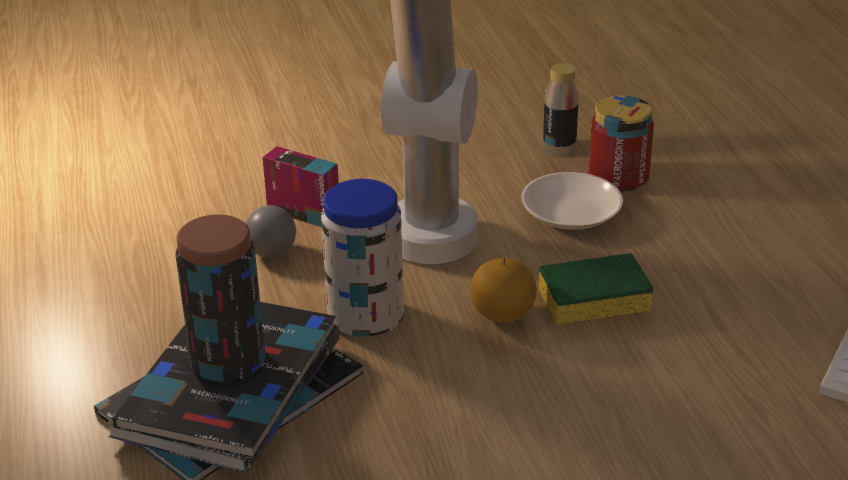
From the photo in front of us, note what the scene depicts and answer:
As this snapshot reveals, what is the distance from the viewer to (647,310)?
1477 millimetres

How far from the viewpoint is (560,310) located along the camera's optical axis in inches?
57.12

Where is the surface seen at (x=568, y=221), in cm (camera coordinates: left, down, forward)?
(-17.0, -2.2, 162.2)

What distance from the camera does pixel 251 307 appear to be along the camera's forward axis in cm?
129.6

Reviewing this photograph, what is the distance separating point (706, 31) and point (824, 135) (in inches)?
13.04

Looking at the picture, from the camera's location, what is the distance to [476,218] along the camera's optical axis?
5.177 feet

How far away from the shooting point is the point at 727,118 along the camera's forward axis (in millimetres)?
1832

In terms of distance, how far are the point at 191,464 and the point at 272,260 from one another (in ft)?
1.144

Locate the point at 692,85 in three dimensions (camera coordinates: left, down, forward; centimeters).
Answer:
(-37.1, -21.4, 191.1)

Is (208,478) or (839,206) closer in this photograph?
(208,478)

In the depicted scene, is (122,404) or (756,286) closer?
(122,404)

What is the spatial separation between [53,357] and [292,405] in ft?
0.896

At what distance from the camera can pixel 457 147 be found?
4.993ft

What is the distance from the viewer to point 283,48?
2027mm

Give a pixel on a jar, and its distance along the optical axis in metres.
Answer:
(220, 297), 1.268 metres

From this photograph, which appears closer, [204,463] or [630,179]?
[204,463]

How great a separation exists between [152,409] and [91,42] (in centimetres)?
91.2

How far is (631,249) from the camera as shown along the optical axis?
1.579 meters
